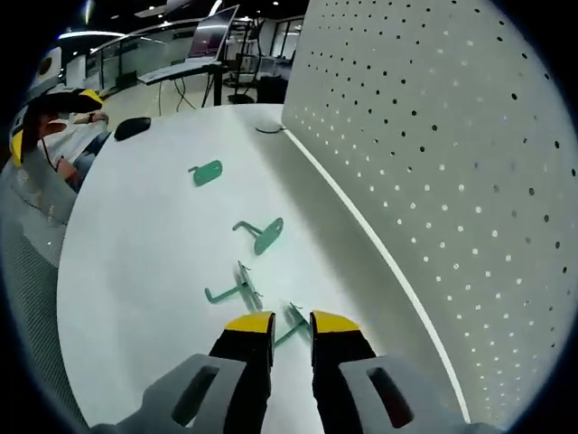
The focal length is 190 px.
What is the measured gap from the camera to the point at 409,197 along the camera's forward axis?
0.166 meters

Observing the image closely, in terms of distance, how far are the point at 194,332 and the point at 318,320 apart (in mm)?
106

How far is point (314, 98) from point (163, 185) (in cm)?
25.8

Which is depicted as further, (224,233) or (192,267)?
(224,233)

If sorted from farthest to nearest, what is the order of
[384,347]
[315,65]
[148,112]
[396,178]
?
[148,112]
[315,65]
[396,178]
[384,347]

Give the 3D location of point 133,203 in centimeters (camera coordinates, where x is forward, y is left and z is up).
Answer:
(18.3, 20.5, 2.6)

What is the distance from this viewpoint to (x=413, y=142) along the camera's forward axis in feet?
0.472

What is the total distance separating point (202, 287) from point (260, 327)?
0.092 meters

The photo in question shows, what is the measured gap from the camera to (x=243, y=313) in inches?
5.69

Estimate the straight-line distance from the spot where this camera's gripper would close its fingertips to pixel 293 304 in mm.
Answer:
21

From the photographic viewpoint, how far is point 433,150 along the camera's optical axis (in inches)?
5.01

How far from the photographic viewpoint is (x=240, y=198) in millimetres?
224

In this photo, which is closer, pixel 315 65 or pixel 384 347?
pixel 384 347

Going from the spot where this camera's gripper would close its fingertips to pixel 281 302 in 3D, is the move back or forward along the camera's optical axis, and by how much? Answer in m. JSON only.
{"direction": "forward", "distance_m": 0.030}

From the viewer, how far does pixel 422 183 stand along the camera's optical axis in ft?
0.486

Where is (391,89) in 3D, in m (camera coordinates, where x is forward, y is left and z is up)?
(0.140, -0.103, 0.138)

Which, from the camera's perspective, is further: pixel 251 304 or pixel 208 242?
pixel 208 242

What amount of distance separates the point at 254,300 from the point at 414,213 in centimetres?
17.4

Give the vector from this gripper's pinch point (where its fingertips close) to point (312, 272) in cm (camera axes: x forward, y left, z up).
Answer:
(5.5, -0.9, 0.8)

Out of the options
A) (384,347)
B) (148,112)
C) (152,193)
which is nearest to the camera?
(384,347)

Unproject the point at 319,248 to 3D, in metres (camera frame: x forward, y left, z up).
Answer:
(0.203, -0.029, -0.026)

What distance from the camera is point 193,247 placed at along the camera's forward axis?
17.1 centimetres

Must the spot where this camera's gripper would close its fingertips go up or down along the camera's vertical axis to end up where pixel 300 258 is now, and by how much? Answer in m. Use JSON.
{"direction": "up", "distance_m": 0.021}

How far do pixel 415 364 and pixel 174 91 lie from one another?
487.2cm

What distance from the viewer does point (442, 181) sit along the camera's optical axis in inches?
5.03

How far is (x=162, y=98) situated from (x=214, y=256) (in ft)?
14.351

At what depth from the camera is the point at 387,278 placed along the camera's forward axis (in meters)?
0.193
